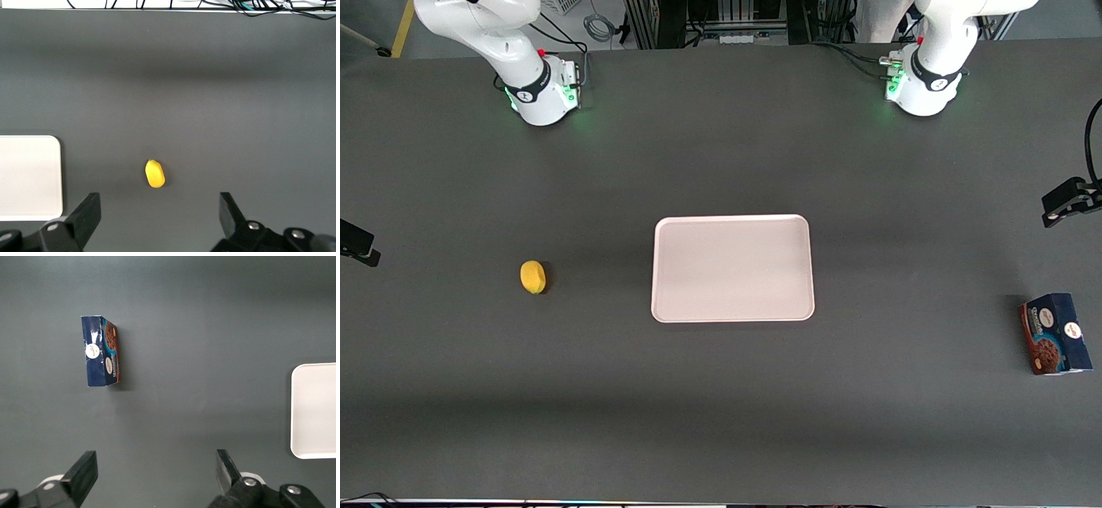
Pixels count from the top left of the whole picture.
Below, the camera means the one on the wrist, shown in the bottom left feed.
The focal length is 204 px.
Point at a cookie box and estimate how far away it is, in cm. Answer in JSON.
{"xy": [100, 351], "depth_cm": 43.8}
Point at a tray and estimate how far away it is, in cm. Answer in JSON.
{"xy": [315, 411], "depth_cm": 56.2}
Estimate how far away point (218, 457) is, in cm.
13.6
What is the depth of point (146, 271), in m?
0.535
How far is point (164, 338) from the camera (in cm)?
55.2
